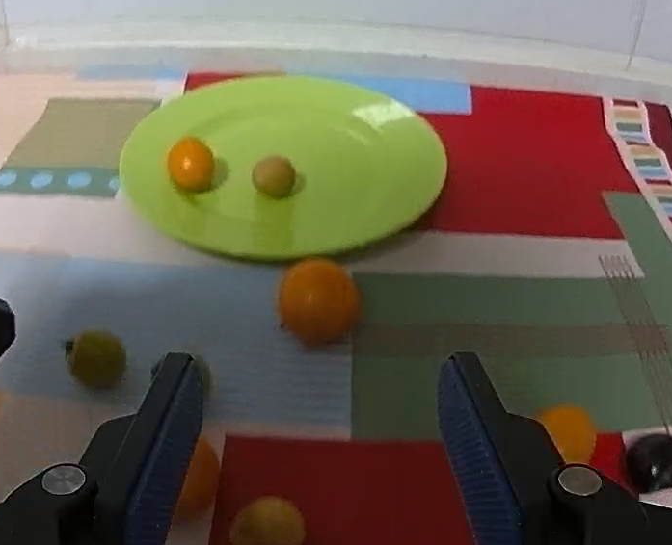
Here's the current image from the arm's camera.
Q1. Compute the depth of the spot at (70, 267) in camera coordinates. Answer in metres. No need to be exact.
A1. 0.32 metres.

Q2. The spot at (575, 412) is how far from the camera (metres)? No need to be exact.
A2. 0.23 metres.

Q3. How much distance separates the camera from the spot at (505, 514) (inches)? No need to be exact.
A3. 3 inches.

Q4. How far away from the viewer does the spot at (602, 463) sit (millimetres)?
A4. 246 millimetres.

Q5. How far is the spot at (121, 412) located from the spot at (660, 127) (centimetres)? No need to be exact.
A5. 48 centimetres.

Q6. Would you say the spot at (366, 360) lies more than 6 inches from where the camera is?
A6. Yes.

